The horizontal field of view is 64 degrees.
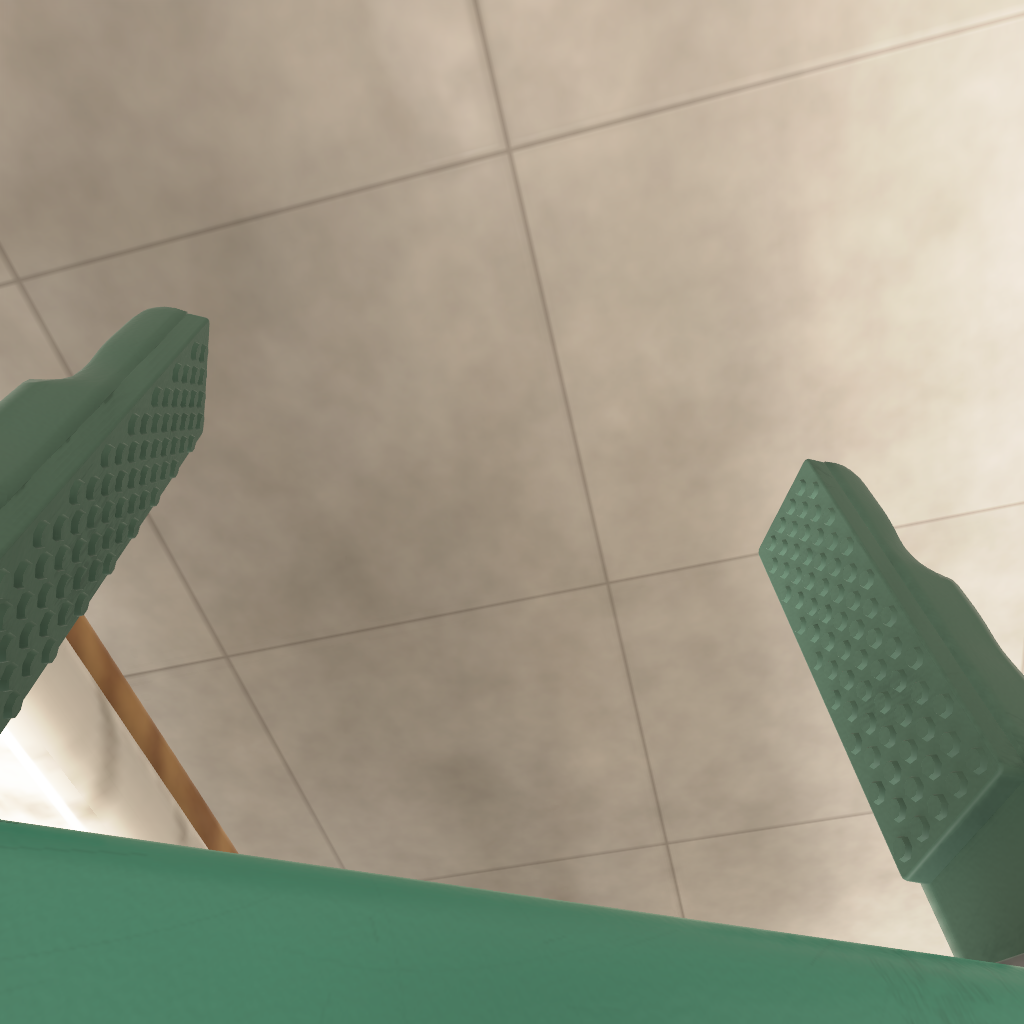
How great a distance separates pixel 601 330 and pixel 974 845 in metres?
0.941

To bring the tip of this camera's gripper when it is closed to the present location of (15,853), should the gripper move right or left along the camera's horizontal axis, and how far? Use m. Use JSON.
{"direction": "left", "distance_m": 0.025}

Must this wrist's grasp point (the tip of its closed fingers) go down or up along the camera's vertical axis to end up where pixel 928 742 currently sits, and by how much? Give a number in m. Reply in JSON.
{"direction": "down", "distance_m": 0.040}

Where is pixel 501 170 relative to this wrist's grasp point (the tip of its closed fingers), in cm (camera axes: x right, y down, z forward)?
(-1.1, -36.6, 75.9)

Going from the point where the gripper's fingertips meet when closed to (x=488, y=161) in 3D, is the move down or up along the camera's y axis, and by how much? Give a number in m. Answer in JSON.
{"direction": "up", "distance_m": 0.374}

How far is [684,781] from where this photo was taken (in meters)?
1.408

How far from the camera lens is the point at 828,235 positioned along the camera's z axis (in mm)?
939

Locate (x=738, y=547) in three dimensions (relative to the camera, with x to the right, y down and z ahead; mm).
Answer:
(321, 50, 1160)

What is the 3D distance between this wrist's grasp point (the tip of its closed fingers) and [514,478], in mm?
959

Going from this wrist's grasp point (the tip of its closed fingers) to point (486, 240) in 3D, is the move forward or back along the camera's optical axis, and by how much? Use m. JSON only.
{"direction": "forward", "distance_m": 0.798}

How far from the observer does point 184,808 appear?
14.50 inches

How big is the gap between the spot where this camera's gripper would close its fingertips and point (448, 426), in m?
0.928

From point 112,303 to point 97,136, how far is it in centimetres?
18.6

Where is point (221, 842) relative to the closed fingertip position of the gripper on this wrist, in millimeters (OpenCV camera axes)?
(-139, 170, 246)

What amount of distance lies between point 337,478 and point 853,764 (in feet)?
3.390

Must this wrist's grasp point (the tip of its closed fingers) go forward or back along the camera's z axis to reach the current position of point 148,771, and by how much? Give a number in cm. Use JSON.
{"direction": "forward", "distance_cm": 17.3}

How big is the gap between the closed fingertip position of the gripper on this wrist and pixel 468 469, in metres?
0.954

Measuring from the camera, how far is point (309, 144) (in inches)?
35.11

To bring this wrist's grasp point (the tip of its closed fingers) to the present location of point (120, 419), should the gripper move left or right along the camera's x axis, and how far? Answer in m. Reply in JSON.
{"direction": "left", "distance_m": 0.048}

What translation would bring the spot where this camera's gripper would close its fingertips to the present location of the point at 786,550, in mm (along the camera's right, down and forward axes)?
(50, 19, 2)
